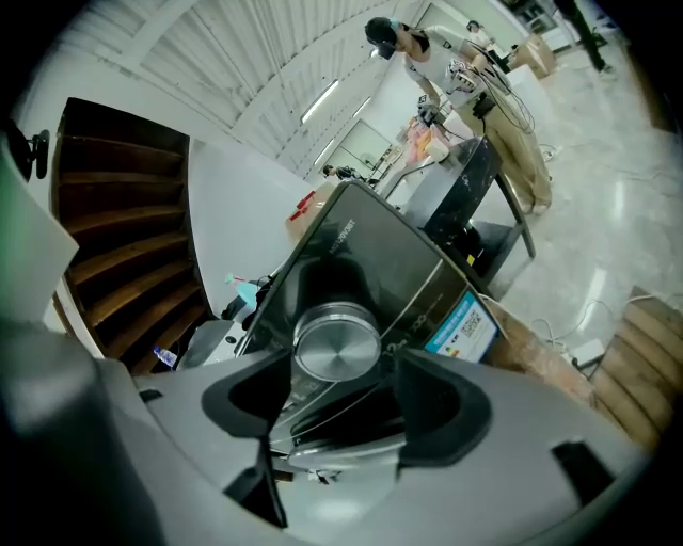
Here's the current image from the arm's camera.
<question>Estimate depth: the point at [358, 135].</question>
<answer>4918 millimetres</answer>
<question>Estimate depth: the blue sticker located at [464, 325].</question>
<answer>133 millimetres</answer>
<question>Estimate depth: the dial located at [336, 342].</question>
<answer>104 millimetres</answer>
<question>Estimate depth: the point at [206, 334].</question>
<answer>585 millimetres</answer>
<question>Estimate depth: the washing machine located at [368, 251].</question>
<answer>109 millimetres</answer>
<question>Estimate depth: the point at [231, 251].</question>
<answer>1448 millimetres</answer>
